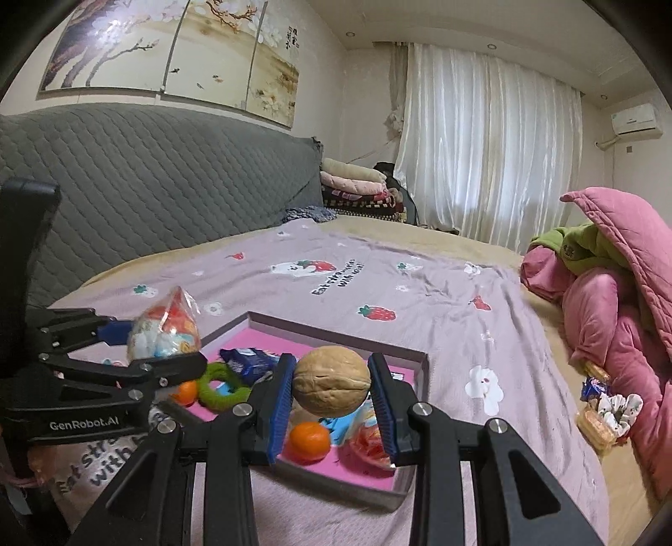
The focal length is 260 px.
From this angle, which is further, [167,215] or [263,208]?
[263,208]

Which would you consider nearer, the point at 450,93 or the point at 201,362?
the point at 201,362

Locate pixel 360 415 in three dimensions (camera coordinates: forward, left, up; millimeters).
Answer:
(221, -25, -113)

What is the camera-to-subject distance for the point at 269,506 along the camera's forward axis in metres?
0.16

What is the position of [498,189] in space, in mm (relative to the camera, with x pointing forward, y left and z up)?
(2116, -1707, 1080)

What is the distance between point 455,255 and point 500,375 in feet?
2.59

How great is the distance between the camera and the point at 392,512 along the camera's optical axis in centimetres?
15.9

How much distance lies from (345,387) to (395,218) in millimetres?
2006

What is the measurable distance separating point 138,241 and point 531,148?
325.0cm

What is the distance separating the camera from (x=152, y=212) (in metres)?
0.69

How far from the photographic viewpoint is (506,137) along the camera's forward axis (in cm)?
185.9

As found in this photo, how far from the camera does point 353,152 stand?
8.495 ft

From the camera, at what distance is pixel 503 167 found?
2005 mm

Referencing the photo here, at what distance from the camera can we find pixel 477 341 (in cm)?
42.4

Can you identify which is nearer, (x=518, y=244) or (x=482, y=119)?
(x=482, y=119)

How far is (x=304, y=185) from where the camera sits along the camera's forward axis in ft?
5.35

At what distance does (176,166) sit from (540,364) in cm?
118.3

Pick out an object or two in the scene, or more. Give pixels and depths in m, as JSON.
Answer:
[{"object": "walnut", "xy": [330, 387], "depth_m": 0.097}]
